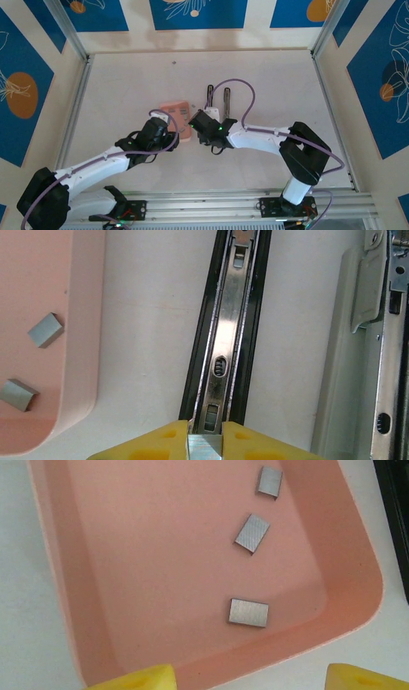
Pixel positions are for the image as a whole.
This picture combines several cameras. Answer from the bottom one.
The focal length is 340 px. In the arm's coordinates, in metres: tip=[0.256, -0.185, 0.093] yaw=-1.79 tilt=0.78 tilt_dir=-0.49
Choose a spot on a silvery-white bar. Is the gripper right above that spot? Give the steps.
Silvery-white bar: pixel (248, 612)
Going straight down, the gripper lands at: (224, 675)
Gap right in the image ≈ 0.017 m
Gap up in the image ≈ 0.027 m
Image right, in the arm's axes = (cos(yaw), sin(yaw)) = (cos(-1.79), sin(-1.79)) = (-0.217, -0.976)
Image up, in the arm's axes = (-sin(yaw), cos(yaw)) = (0.976, -0.217)
Move = gap right × image right + gap up × image up = 0.017 × (-0.217, -0.976) + 0.027 × (0.976, -0.217) = (0.023, -0.022) m
Goal = tip + move = (0.256, -0.185) + (0.023, -0.022) = (0.279, -0.207) m
Distance to move = √(0.023² + (-0.022)²) = 0.032 m
Lined up (within 0.02 m)? 0.032 ≥ 0.02, so no
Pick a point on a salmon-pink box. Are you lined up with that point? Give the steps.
Salmon-pink box: pixel (160, 522)
Going straight down, the gripper lands at: (224, 675)
Gap right in the image ≈ -0.029 m
Gap up in the image ≈ 0.075 m
Image right, in the arm's axes = (cos(yaw), sin(yaw)) = (cos(-1.79), sin(-1.79)) = (-0.217, -0.976)
Image up, in the arm's axes = (-sin(yaw), cos(yaw)) = (0.976, -0.217)
Move = gap right × image right + gap up × image up = -0.029 × (-0.217, -0.976) + 0.075 × (0.976, -0.217) = (0.079, 0.012) m
Goal = tip + move = (0.256, -0.185) + (0.079, 0.012) = (0.335, -0.173) m
Distance to move = √(0.079² + 0.012²) = 0.080 m
Lined up (within 0.02 m)? 0.080 ≥ 0.02, so no
